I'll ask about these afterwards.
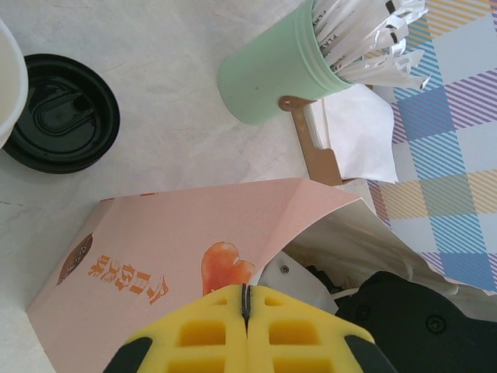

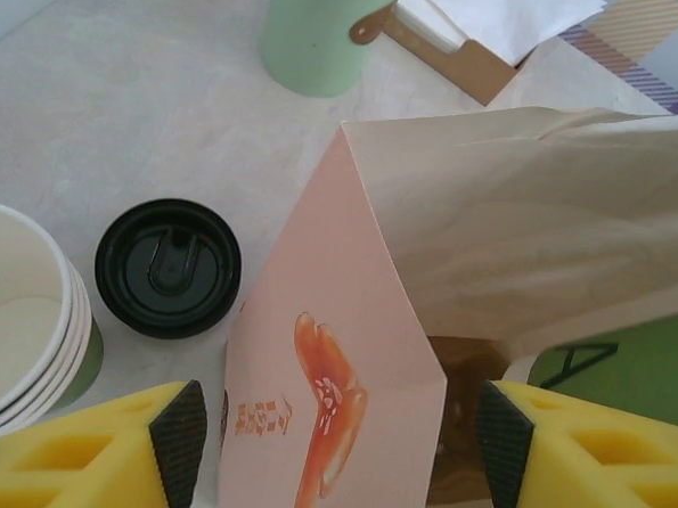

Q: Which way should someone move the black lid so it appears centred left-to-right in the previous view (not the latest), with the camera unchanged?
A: Right
